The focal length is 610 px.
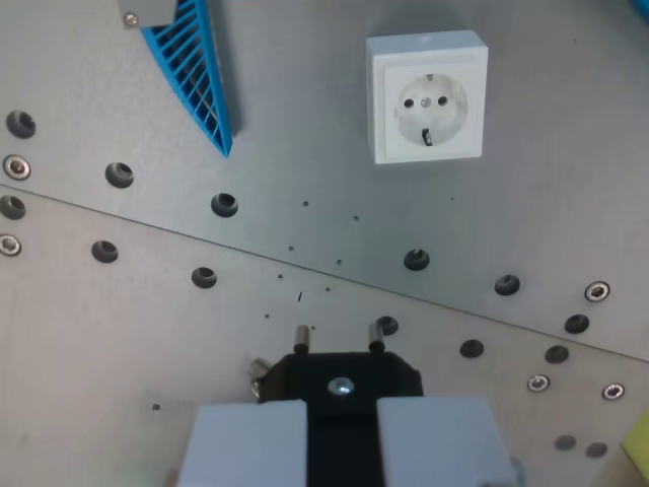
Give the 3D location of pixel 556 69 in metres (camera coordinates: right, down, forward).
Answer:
(0.138, -0.109, 0.375)

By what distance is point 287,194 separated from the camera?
0.414 m

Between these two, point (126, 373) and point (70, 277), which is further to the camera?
point (126, 373)

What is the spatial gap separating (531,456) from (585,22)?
0.355 meters

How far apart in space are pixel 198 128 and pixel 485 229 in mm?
205

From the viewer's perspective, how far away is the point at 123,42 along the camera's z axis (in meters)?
0.369

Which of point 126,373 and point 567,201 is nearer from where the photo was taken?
point 567,201

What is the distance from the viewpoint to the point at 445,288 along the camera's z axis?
17.70 inches

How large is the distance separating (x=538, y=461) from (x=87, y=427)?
385mm

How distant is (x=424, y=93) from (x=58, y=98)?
0.226m

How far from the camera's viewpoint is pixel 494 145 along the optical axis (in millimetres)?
398

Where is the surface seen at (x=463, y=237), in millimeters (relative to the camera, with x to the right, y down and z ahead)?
(95, -8, 429)

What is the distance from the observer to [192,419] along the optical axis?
1.681 ft

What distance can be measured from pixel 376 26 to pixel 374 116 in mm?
61

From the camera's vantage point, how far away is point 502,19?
36.1 cm

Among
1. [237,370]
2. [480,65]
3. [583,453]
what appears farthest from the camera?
[583,453]

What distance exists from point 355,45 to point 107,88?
15.5 cm

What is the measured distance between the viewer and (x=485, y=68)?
32.7 cm

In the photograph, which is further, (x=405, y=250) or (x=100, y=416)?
(x=100, y=416)

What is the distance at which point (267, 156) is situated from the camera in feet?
1.317

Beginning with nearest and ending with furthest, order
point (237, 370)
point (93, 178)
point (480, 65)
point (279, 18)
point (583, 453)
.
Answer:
1. point (480, 65)
2. point (279, 18)
3. point (93, 178)
4. point (237, 370)
5. point (583, 453)

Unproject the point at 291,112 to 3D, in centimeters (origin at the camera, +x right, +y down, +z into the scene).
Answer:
(-2.3, -8.6, 38.7)

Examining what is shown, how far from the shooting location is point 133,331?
1.541ft
